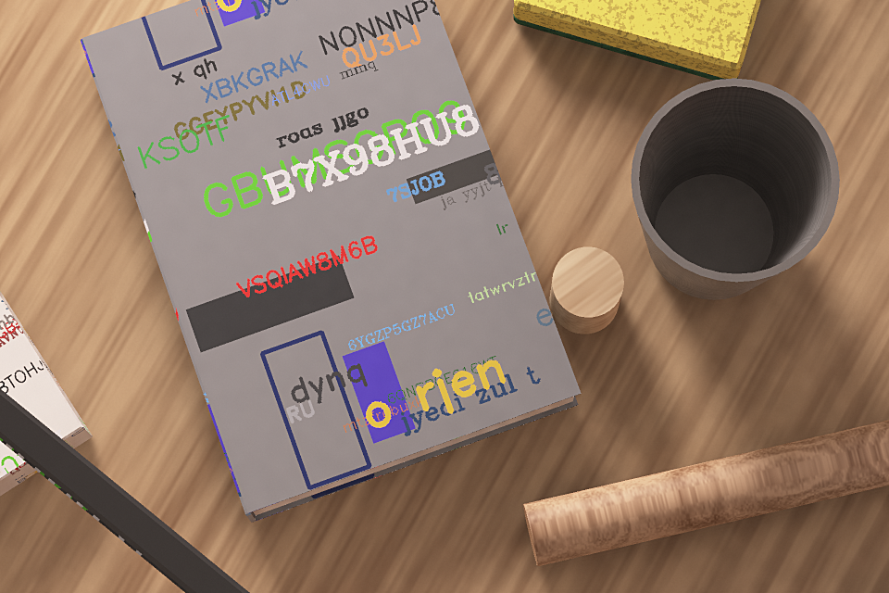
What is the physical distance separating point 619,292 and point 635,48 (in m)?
0.107

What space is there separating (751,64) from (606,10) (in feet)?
0.223

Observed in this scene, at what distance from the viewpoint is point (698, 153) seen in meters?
1.121

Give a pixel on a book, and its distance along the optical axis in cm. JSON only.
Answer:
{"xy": [329, 236], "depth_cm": 111.6}

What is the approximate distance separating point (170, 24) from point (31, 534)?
0.210 meters

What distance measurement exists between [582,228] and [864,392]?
13.0cm

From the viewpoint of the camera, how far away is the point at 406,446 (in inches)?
43.35

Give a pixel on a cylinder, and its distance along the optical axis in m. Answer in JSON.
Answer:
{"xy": [586, 290], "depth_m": 1.105}

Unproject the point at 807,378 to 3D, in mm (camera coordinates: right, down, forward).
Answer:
(145, 33, 1136)

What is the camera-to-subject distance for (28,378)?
1110 mm

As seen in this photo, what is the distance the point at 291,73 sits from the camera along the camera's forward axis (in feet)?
3.703

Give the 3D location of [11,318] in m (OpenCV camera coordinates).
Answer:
(-0.170, 0.009, 1.115)

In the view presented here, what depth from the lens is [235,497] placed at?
1130 mm

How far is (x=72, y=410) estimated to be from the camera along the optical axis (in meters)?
1.109

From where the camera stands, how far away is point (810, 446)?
43.66 inches

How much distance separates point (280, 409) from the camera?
110.4cm
